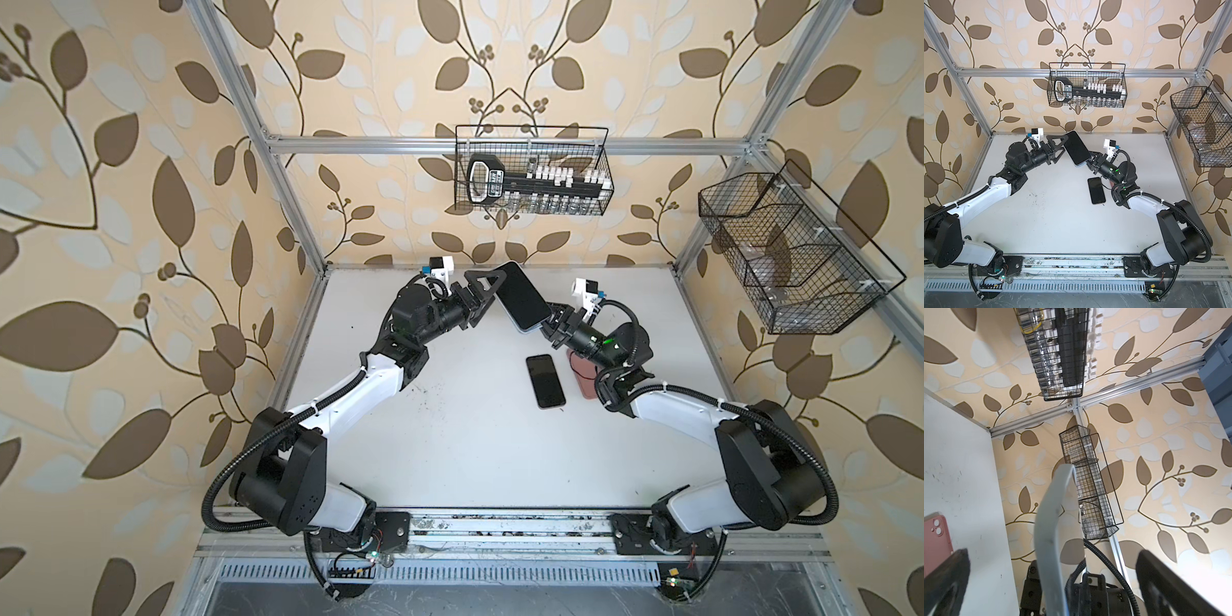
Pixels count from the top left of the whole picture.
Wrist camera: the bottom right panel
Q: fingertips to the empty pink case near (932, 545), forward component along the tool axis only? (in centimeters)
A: About 19.3 centimeters.
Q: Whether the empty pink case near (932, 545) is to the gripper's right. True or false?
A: False.
